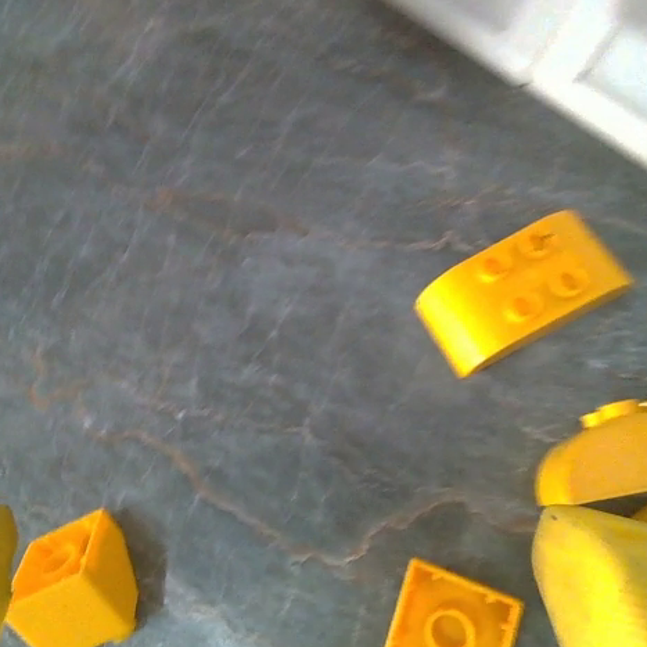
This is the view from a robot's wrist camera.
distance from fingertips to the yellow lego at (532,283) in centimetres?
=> 12.4
